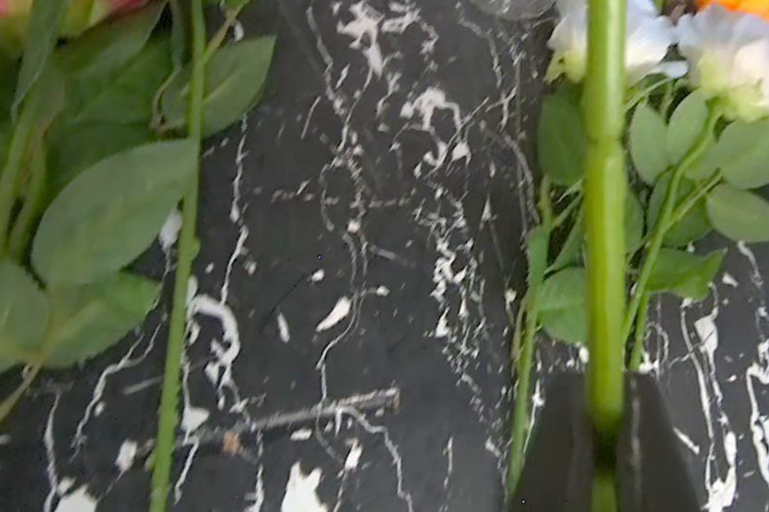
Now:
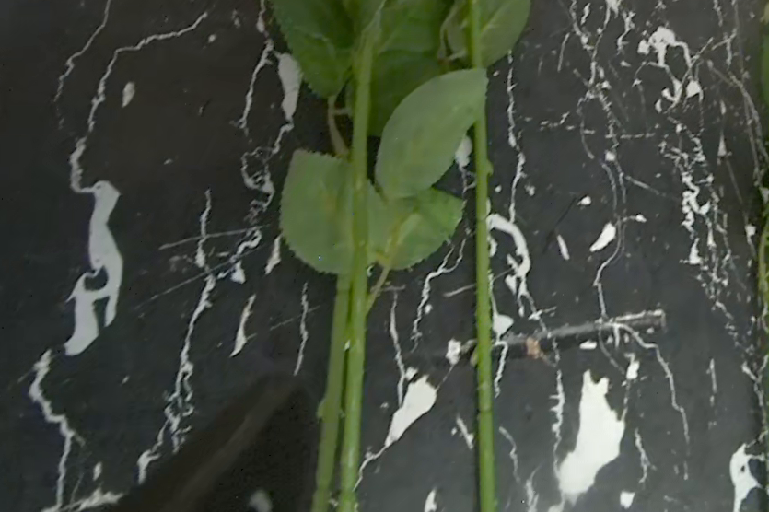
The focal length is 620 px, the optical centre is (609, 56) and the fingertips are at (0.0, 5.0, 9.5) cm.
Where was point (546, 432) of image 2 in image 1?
out of view
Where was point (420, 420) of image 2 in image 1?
out of view
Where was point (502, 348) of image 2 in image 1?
[190, 447]
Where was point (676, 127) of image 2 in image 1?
[436, 192]
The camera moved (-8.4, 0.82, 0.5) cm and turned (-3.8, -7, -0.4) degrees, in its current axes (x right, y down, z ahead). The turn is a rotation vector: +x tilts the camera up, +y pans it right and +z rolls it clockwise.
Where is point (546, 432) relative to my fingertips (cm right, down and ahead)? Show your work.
Same point in image 1: out of view, so can't triangulate
Depth ≈ 24.7 cm
Right of the camera ≈ -2.5 cm
Down from the camera ≈ 14.1 cm
Offset = (right, down, depth) - fingertips = (-2.5, 14.1, 24.7) - (0.0, 5.0, 9.5) = (-2.5, 9.1, 15.2) cm
Between the fingers? no
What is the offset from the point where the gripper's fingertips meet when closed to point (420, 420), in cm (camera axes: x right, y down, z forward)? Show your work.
Same point in image 1: out of view, so can't triangulate
Depth ≈ 23.2 cm
Right of the camera ≈ -7.1 cm
Down from the camera ≈ 12.8 cm
Offset = (right, down, depth) - fingertips = (-7.1, 12.8, 23.2) - (0.0, 5.0, 9.5) = (-7.1, 7.8, 13.7) cm
Between the fingers? no
